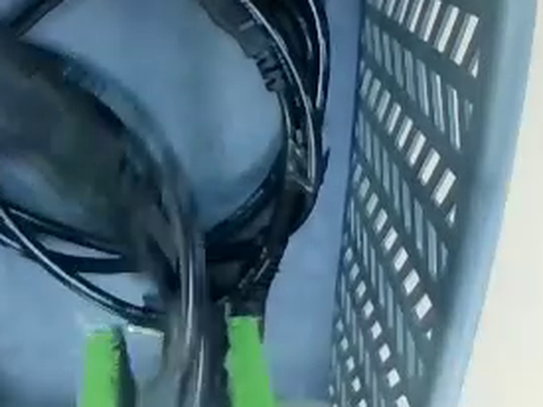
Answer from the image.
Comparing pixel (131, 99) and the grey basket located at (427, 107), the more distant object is pixel (131, 99).
